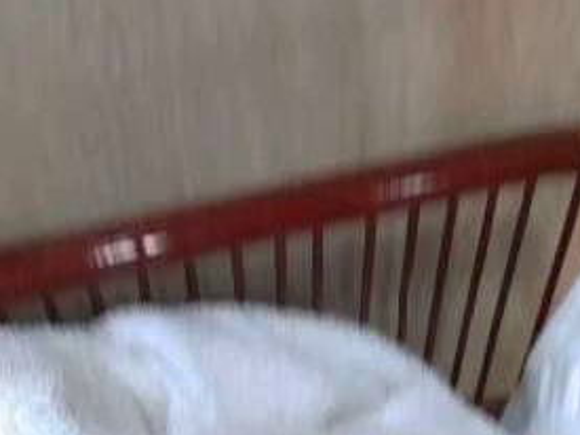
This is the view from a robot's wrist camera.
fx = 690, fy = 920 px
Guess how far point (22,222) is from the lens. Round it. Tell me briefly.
The camera is 27 cm from point (22,222).
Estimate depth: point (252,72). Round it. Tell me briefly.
Roughly 26 cm.
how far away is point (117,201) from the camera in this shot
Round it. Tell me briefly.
About 28 cm from the camera.
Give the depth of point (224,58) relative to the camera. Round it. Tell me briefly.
26 cm.
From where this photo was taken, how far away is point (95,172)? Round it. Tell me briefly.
Depth: 27 cm.
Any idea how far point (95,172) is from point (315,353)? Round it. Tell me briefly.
10 cm
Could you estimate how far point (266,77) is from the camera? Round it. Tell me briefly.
Looks like 26 cm.
